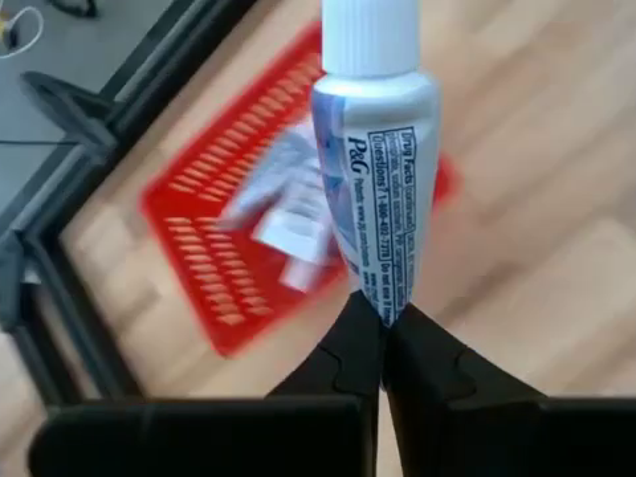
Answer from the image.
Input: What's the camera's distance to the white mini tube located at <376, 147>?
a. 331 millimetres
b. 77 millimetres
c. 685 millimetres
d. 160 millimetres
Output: b
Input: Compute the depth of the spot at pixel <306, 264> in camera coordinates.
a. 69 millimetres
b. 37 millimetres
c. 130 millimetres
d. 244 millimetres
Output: d
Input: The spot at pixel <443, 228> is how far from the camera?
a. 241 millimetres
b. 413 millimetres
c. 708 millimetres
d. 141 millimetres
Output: a
